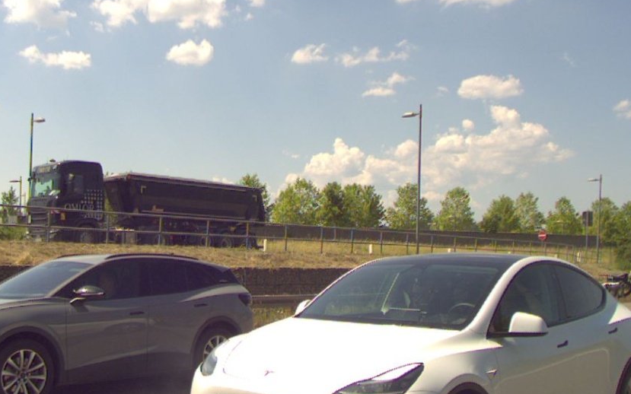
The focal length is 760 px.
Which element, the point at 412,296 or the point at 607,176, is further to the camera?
the point at 607,176

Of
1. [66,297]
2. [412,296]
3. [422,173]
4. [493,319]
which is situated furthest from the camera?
[422,173]

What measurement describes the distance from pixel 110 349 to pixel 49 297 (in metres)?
0.87

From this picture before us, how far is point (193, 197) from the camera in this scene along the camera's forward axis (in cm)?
3212

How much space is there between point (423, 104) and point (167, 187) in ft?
38.3

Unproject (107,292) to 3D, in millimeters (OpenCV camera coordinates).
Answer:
(-2259, 991, 7965)

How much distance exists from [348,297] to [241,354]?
1266mm

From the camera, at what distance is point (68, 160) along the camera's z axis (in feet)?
90.1

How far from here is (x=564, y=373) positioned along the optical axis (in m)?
5.79

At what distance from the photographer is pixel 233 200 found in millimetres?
33960

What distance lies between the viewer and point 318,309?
245 inches

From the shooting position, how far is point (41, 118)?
33844 millimetres

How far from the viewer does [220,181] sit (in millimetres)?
33948

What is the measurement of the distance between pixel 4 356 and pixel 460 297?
14.9ft

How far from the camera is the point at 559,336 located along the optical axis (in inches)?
231

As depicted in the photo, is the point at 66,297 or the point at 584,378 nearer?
the point at 584,378

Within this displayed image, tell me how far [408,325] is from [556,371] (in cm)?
117

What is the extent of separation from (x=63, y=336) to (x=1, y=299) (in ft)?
2.79

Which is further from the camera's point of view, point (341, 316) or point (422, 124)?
point (422, 124)

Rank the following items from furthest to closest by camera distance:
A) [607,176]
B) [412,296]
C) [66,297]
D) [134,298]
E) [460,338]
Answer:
[607,176] → [134,298] → [66,297] → [412,296] → [460,338]

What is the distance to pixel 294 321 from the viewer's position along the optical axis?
236 inches

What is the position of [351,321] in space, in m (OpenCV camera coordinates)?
(0.25, 0.88, 5.63)

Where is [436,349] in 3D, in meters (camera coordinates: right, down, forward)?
(0.73, 0.92, 4.88)
